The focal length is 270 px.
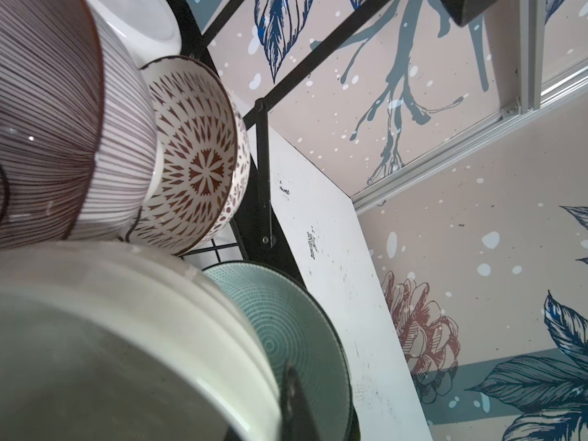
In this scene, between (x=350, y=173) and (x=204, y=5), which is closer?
(x=204, y=5)

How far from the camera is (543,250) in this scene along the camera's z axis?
1.831ft

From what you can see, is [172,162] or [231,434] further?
[172,162]

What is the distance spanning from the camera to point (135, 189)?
0.10m

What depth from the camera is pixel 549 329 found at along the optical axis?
0.52 metres

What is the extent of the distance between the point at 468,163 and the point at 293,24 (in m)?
0.51

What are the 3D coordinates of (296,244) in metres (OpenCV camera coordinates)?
(0.002, 0.033, 0.400)

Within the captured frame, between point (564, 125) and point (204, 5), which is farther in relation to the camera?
point (564, 125)

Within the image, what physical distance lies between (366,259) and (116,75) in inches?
24.15

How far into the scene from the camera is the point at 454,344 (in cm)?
59.3

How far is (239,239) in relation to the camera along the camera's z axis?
0.832 feet

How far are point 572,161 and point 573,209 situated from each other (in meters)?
0.09

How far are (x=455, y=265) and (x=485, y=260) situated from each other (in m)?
0.06

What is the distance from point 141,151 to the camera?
0.10 metres

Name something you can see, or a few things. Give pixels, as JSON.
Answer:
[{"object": "cream bowl", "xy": [74, 364]}]

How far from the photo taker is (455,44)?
0.52m

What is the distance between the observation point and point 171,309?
0.06 metres

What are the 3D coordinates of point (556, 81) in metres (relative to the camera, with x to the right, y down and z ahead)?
(0.532, -0.265, 0.608)
